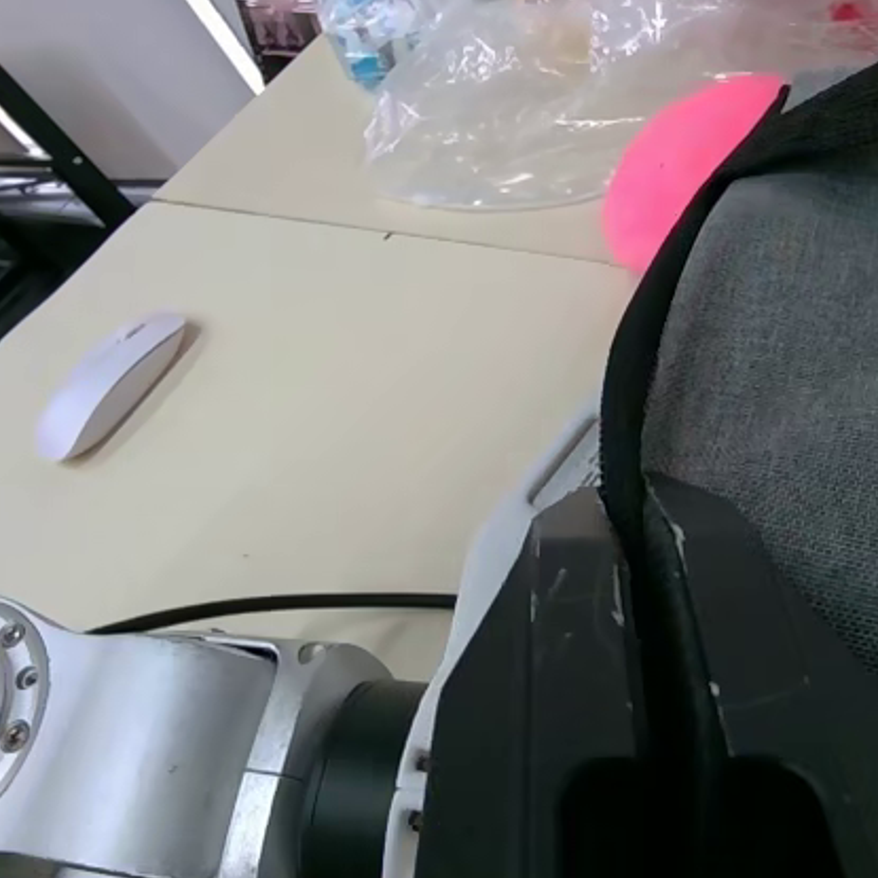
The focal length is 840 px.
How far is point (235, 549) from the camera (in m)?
0.358
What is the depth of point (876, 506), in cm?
9.6
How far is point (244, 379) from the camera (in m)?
0.440
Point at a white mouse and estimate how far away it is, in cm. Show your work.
Location: (111, 379)
Edge pixels: (39, 452), (175, 316)
Size in the image = sqrt((175 - 39)^2 + (452 - 316)^2) = 192 px
Real size ≈ 10.7 cm
Distance = focal length * real size / size in the image = 840 * 10.7 / 192 = 46.8 cm
